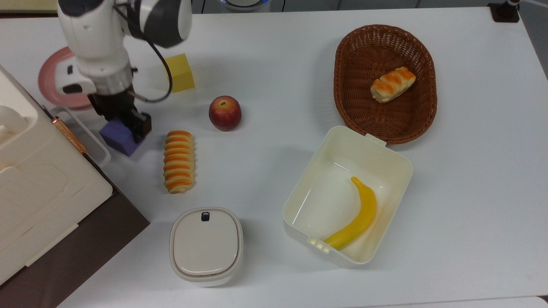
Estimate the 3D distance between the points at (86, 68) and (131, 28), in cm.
9.9
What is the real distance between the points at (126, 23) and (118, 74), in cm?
8.6
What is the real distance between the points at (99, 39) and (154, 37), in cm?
9.3
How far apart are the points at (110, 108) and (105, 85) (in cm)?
7.0
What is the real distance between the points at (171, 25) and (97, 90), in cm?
17.7
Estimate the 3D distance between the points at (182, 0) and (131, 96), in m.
0.21
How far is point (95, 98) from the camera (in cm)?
71.5
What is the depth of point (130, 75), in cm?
69.4
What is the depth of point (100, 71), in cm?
63.7
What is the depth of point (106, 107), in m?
0.72
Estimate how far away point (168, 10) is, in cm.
62.2
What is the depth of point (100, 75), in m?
0.64
